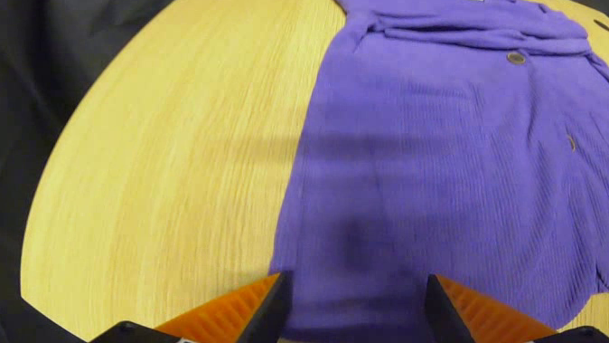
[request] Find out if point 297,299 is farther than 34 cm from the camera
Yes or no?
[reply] No
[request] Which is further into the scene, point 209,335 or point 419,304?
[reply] point 419,304
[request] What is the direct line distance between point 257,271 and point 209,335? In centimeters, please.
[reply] 9.6
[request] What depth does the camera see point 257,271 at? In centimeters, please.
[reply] 17.2
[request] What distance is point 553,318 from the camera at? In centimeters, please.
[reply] 10.3
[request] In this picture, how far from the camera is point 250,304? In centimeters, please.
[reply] 10.5
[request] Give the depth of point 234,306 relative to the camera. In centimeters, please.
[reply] 10.2
